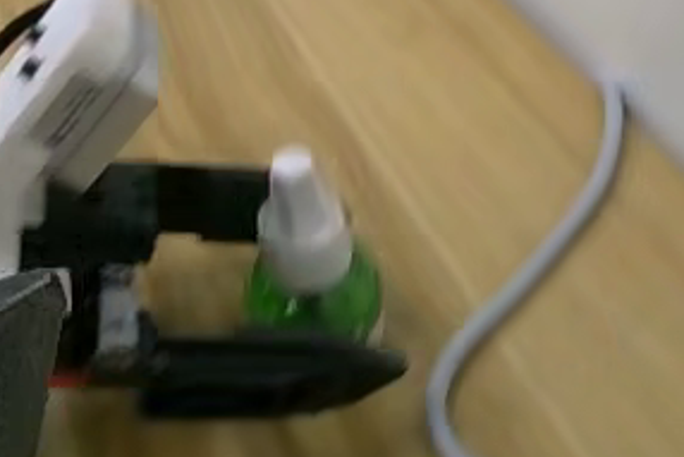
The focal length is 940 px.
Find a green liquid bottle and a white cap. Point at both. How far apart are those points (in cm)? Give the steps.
Green liquid bottle: pixel (314, 278), depth ≈ 29.1 cm
White cap: pixel (302, 226), depth ≈ 28.2 cm
Gap across the image ≈ 1.7 cm
Depth gap = 29.1 - 28.2 = 0.9 cm
Total distance = √(gap across the image² + depth gap²) = √(1.7² + 0.9²) = 1.9 cm
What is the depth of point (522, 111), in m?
0.393
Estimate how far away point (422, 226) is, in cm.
34.9
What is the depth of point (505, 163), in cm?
37.0
